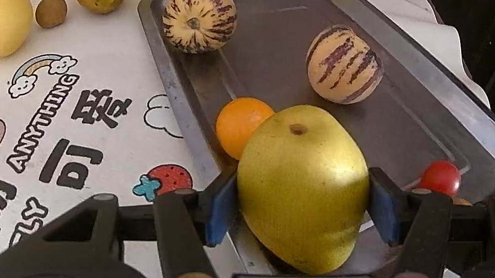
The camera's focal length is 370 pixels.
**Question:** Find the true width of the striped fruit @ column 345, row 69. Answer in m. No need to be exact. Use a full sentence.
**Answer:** A grasp on the striped fruit @ column 345, row 69 requires a jaw opening of about 0.05 m.

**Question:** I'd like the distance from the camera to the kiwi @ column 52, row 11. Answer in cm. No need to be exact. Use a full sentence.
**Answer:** The z-distance from the camera to the kiwi @ column 52, row 11 is 24 cm.

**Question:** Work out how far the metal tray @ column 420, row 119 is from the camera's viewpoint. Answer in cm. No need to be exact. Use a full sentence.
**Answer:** Along the camera's viewing axis, the metal tray @ column 420, row 119 is 25 cm out.

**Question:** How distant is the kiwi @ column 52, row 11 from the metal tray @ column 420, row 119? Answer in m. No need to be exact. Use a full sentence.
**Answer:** The metal tray @ column 420, row 119 and the kiwi @ column 52, row 11 sit about 0.29 m from each other.

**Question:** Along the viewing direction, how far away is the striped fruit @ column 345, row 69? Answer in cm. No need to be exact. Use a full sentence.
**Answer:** The distance between the lens and the striped fruit @ column 345, row 69 is 22 cm.

